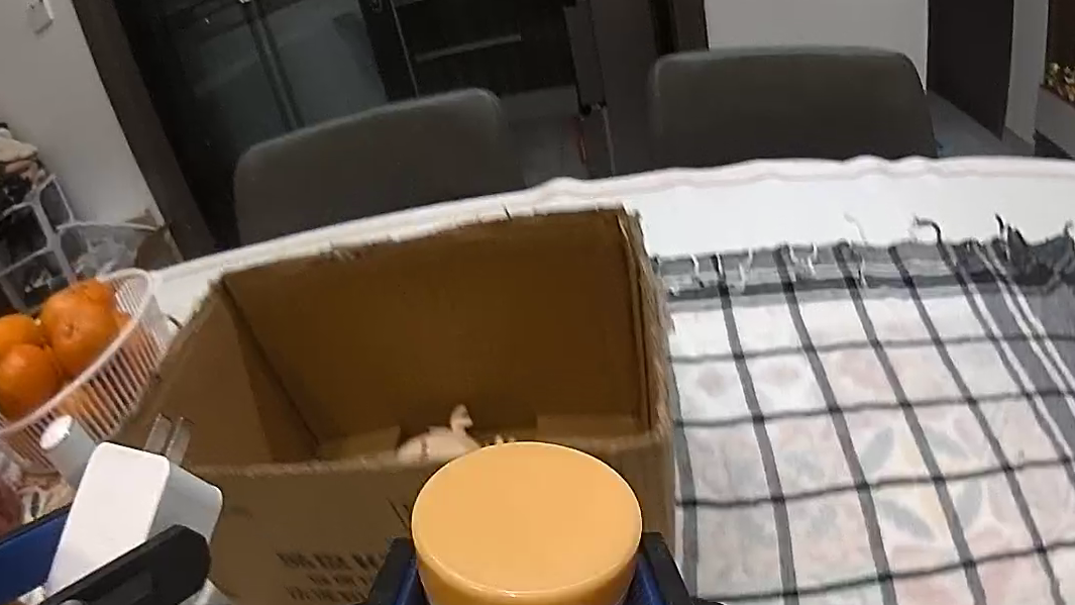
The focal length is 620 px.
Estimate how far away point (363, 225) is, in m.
0.685
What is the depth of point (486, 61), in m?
3.032
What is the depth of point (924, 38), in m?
1.110
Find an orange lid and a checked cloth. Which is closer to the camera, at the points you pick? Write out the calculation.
Orange lid: pixel (525, 536), depth ≈ 10.0 cm
Checked cloth: pixel (919, 506), depth ≈ 29.2 cm
Comparison: 10.0 < 29.2
Closer: orange lid
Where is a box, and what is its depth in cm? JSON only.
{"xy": [354, 514], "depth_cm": 21.3}
